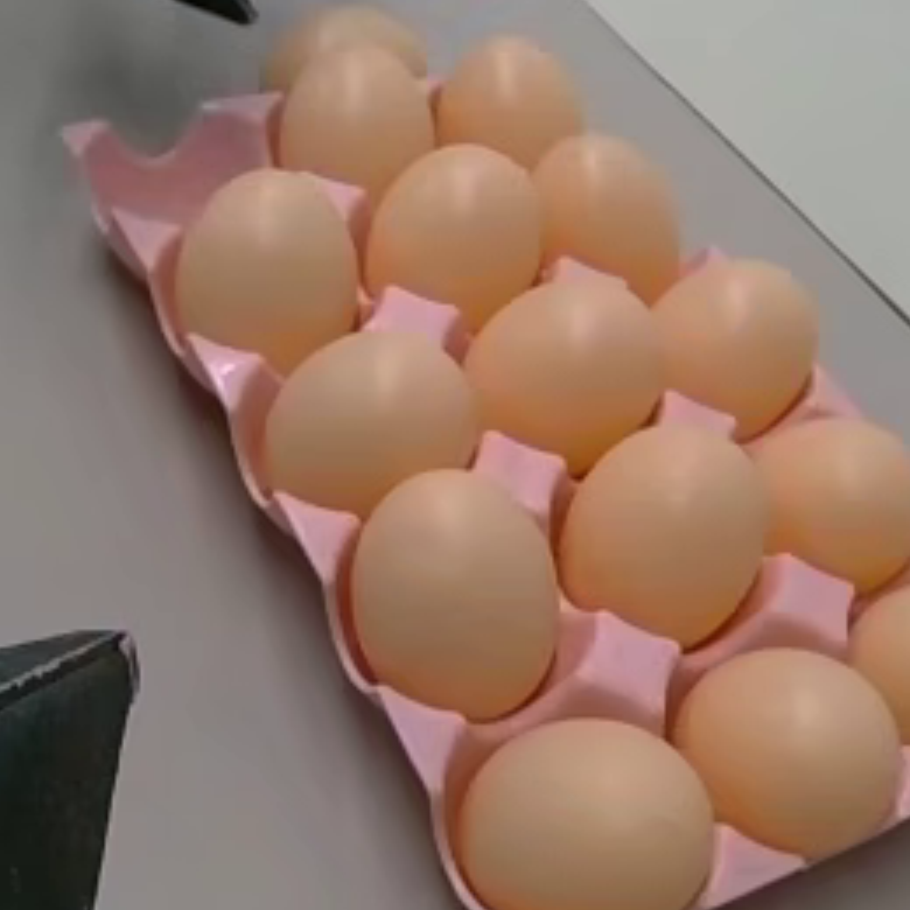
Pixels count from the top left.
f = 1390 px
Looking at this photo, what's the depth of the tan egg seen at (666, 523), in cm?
Its depth is about 26.5 cm.
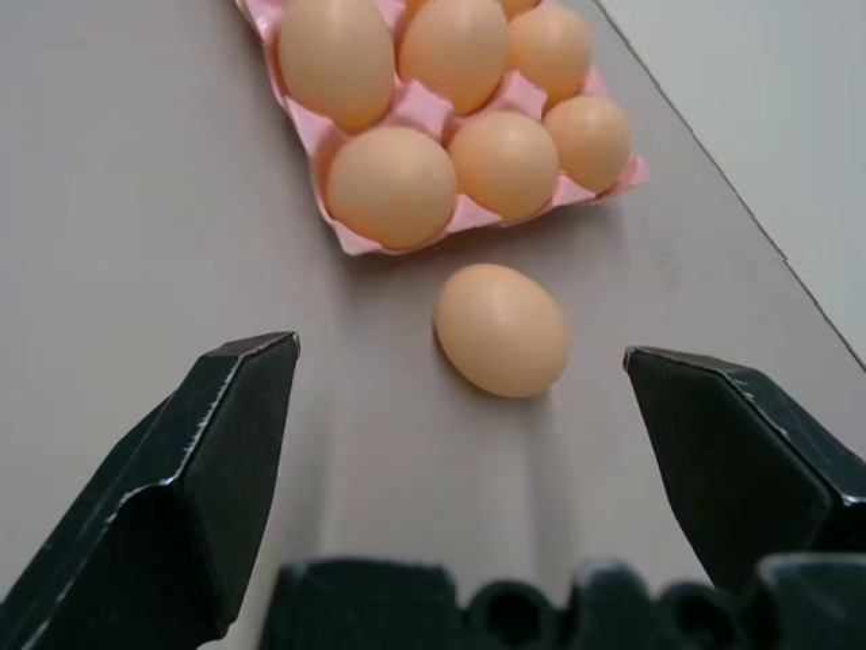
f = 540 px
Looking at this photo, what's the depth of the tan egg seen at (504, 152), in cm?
Its depth is about 17.9 cm.
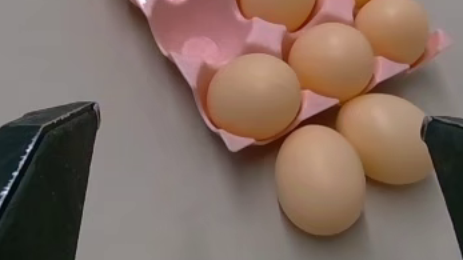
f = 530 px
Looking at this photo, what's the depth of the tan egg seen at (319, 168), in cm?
Its depth is about 21.2 cm.
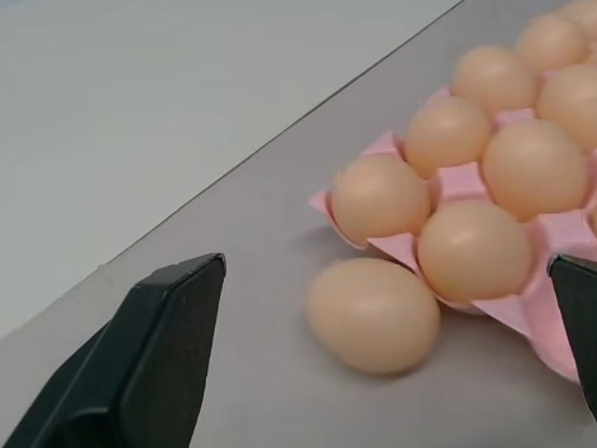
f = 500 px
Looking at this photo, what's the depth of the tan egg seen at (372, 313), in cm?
Its depth is about 16.0 cm.
